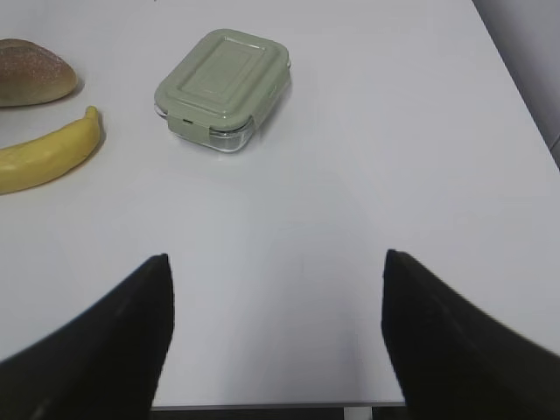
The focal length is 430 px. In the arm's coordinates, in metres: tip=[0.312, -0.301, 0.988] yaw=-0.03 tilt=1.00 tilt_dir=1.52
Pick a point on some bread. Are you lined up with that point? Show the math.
Bread: at (31, 73)
Where the gripper would land if lowered vertically: (266, 400)
Offset right in the picture ≈ -0.241 m
Offset up in the picture ≈ 0.308 m
Picture right, in the arm's axes = (cos(yaw), sin(yaw)) = (cos(-0.03), sin(-0.03)) = (1.000, -0.030)
Picture up, in the arm's axes = (-sin(yaw), cos(yaw)) = (0.030, 1.000)
Move = offset right · picture right + offset up · picture up = -0.241 · (1.000, -0.030) + 0.308 · (0.030, 1.000) = (-0.232, 0.315) m
Target = tip + move = (0.312, -0.301) + (-0.232, 0.315) = (0.080, 0.014) m
Length of the move = √((-0.232)² + 0.315²) = 0.391 m
Lined up (within 0.02 m)? 0.391 ≥ 0.02, so no
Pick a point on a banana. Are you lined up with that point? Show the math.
Banana: at (43, 153)
Where the gripper would land if lowered vertically: (266, 400)
Offset right in the picture ≈ -0.205 m
Offset up in the picture ≈ 0.208 m
Picture right, in the arm's axes = (cos(yaw), sin(yaw)) = (cos(-0.03), sin(-0.03)) = (1.000, -0.030)
Picture up, in the arm's axes = (-sin(yaw), cos(yaw)) = (0.030, 1.000)
Move = offset right · picture right + offset up · picture up = -0.205 · (1.000, -0.030) + 0.208 · (0.030, 1.000) = (-0.199, 0.214) m
Target = tip + move = (0.312, -0.301) + (-0.199, 0.214) = (0.113, -0.087) m
Length of the move = √((-0.199)² + 0.214²) = 0.292 m
Lined up (within 0.02 m)? 0.292 ≥ 0.02, so no
